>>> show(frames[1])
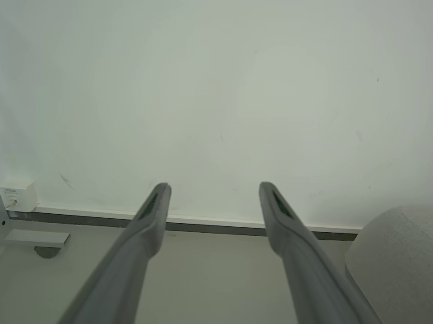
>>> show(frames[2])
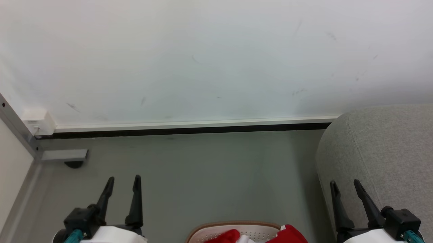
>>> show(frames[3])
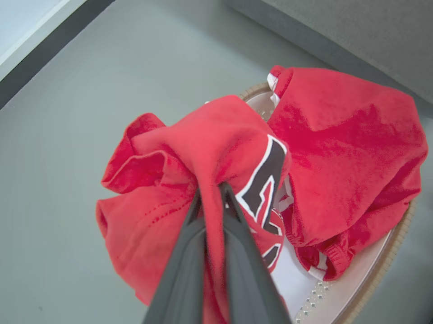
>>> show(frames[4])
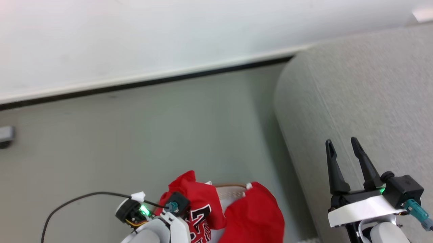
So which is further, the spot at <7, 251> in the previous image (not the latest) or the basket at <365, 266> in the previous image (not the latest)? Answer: spot at <7, 251> in the previous image (not the latest)
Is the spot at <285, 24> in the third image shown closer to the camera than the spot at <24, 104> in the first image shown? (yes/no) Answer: Yes
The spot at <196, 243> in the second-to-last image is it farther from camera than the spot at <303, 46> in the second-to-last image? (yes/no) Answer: No
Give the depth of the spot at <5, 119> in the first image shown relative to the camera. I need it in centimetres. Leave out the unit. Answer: 56.7
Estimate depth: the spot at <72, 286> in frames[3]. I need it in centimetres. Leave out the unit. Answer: 35.8
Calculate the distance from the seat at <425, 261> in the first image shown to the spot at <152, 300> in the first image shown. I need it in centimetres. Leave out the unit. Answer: 63.2
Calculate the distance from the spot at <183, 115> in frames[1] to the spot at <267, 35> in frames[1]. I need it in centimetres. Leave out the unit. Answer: 28.6
